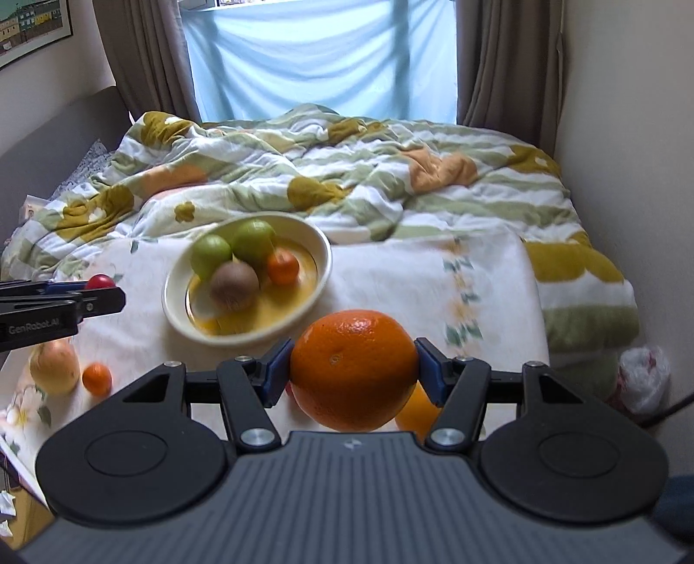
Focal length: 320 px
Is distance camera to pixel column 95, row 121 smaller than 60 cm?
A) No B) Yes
A)
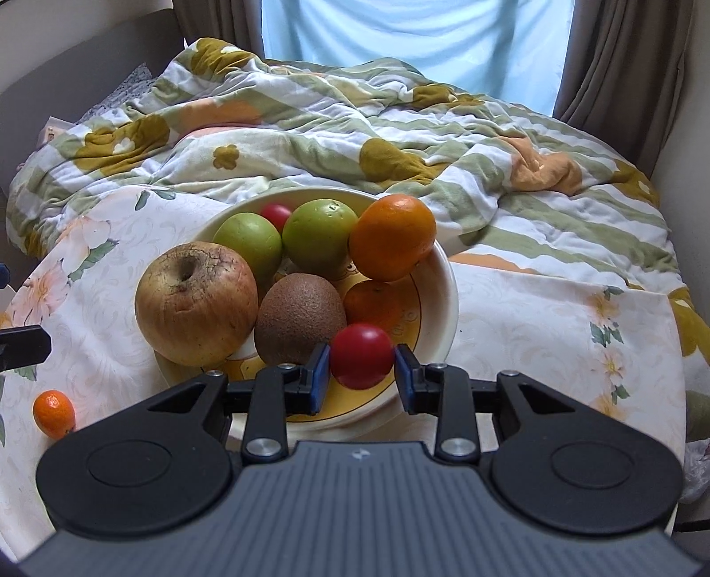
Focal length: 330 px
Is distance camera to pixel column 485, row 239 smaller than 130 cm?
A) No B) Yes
B)
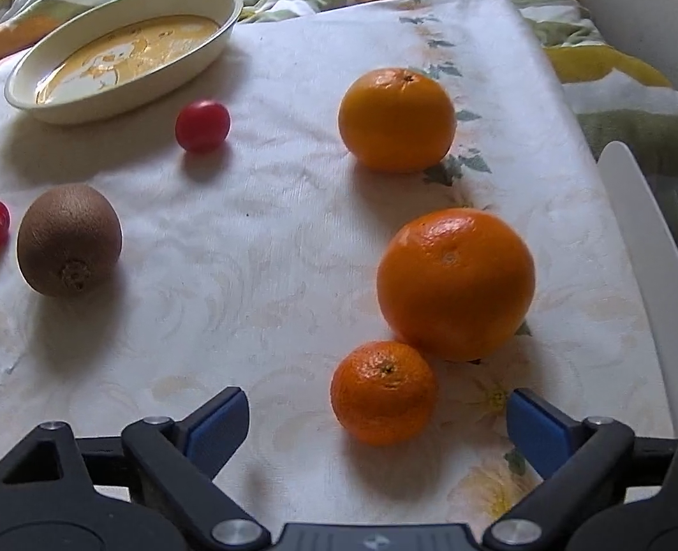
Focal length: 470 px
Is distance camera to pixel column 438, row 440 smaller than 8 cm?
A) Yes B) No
B)
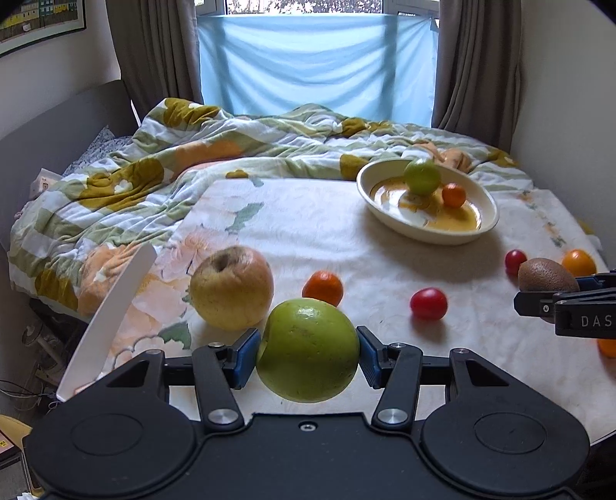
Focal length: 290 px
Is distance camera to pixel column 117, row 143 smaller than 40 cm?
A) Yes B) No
B)
